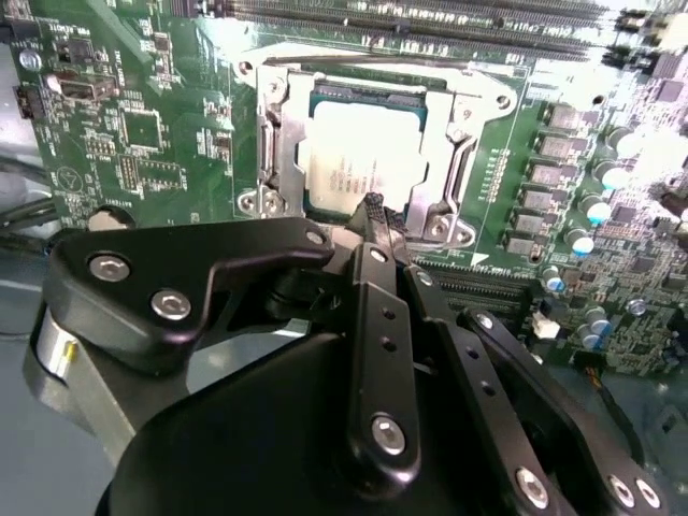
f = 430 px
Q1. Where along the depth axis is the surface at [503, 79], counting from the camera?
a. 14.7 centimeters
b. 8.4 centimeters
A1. a. 14.7 centimeters

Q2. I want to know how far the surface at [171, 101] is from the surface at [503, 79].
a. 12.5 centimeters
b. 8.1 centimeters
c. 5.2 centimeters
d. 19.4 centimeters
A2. a. 12.5 centimeters

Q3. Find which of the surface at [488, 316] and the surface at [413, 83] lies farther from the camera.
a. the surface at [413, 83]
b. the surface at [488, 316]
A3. a. the surface at [413, 83]

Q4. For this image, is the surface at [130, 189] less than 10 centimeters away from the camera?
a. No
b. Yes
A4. a. No

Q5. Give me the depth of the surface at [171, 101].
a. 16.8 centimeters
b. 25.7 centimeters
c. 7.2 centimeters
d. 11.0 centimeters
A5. a. 16.8 centimeters

